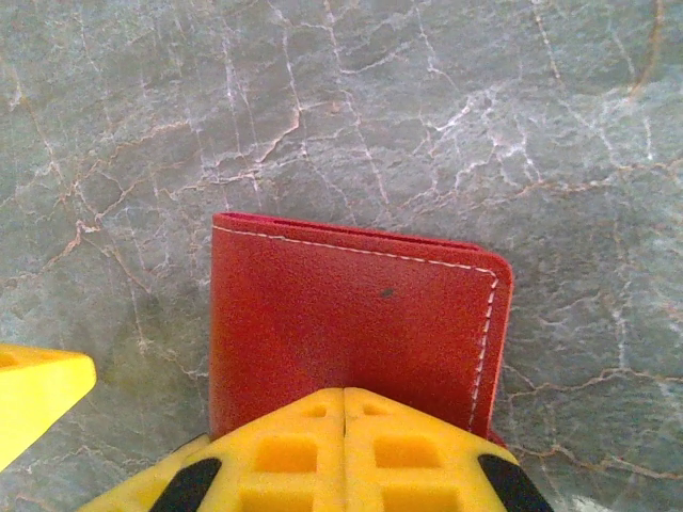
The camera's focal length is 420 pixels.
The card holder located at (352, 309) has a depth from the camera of 9.8 centimeters.
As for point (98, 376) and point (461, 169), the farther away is point (98, 376).
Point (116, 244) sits 15.2 centimeters from the camera.
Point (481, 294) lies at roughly 8.8 centimeters from the camera.
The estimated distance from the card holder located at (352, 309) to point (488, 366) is 3.2 centimeters.
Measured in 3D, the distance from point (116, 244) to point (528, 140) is 14.0 centimeters.
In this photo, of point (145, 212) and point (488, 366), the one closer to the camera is point (488, 366).
